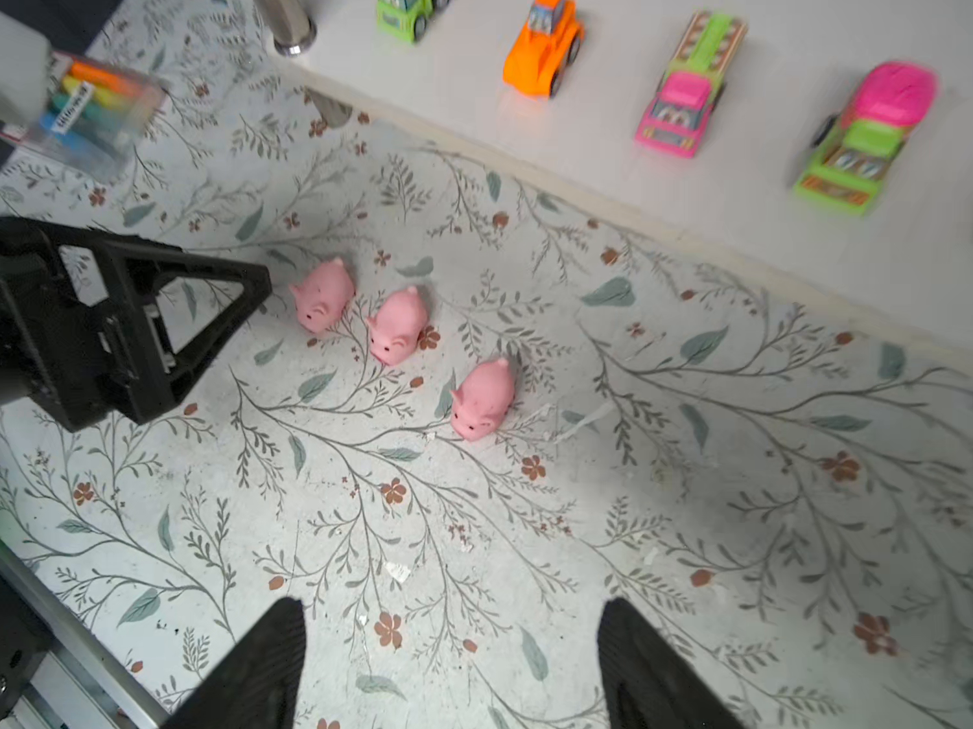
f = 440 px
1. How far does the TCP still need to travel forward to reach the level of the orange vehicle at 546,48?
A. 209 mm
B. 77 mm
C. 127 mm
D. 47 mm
A
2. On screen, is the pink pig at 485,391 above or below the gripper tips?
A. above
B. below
A
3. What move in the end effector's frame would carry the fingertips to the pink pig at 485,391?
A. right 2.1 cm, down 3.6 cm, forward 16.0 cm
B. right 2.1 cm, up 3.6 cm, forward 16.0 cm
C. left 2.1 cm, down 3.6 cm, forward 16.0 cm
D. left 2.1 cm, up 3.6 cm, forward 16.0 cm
A
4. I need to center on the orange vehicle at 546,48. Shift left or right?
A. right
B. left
A
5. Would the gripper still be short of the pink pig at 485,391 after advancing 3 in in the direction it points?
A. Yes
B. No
A
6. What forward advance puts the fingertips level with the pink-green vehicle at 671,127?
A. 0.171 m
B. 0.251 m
A
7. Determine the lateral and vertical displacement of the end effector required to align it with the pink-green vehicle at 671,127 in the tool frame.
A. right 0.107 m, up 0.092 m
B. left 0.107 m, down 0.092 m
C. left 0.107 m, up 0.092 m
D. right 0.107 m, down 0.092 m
A
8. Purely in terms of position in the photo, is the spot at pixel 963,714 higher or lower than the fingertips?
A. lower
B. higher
A
